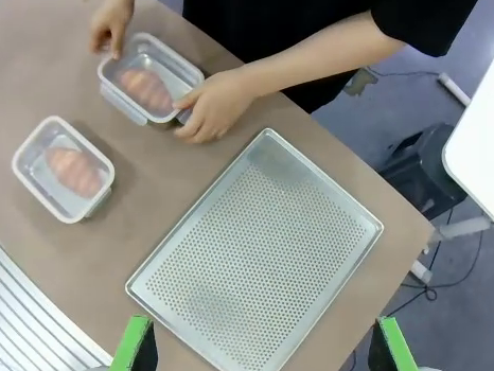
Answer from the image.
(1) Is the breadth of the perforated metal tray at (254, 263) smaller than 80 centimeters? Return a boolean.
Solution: True
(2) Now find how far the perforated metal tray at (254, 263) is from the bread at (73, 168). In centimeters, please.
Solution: 37.1
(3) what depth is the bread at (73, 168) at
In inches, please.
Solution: 24.5
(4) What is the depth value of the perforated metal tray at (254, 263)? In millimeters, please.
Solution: 688
